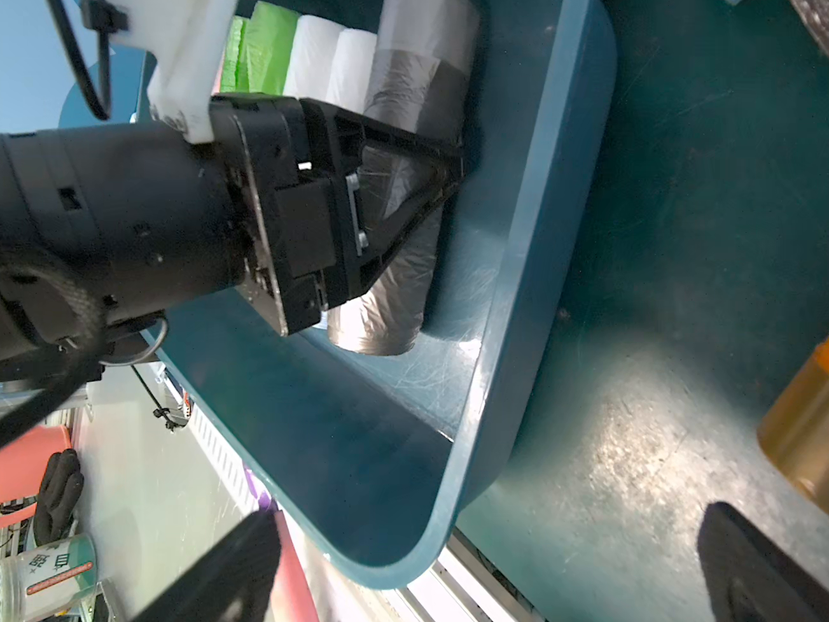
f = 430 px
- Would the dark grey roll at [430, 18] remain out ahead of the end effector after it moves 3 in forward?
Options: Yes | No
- Yes
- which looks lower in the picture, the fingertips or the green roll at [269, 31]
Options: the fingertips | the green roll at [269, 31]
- the fingertips
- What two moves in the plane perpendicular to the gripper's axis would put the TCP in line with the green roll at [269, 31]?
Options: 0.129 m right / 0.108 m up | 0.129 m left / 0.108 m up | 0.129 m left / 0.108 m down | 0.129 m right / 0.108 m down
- 0.129 m left / 0.108 m up
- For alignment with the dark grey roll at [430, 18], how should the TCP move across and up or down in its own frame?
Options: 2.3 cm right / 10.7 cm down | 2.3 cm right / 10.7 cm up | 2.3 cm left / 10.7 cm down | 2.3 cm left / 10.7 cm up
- 2.3 cm left / 10.7 cm up
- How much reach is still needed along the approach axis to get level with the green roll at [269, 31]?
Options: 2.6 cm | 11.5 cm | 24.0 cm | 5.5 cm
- 24.0 cm
